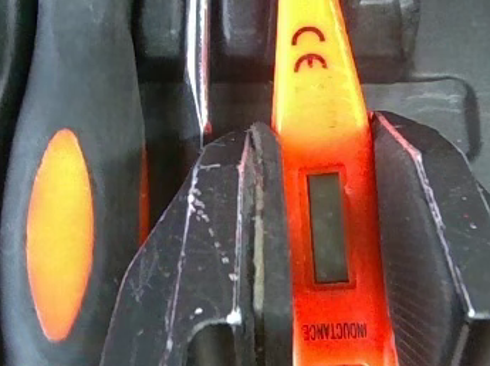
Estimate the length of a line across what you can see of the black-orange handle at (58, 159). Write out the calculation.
True size ≈ 2.2 cm
Edges: (12, 154), (141, 168)
Size in the image = √((141 - 12)² + (168 - 154)²) = 130 px
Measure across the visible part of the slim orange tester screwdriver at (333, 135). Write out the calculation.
True size ≈ 1.6 cm
Edges: (277, 140), (370, 132)
Size in the image = √((370 - 277)² + (140 - 132)²) = 93 px
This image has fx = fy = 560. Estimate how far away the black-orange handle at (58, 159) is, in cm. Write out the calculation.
Depth = focal length · true size / size in the image = 560 · 2.2 / 130 = 9.5 cm
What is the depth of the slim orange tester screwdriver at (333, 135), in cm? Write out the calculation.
Depth = focal length · true size / size in the image = 560 · 1.6 / 93 = 9.6 cm
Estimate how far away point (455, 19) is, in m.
0.127
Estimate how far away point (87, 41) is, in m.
0.101
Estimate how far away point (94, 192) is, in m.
0.093
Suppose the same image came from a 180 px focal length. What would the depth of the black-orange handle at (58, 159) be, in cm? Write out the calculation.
Depth = focal length · true size / size in the image = 180 · 2.2 / 130 = 3.0 cm
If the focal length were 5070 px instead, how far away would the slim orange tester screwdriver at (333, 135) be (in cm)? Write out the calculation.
Depth = focal length · true size / size in the image = 5070 · 1.6 / 93 = 87.2 cm
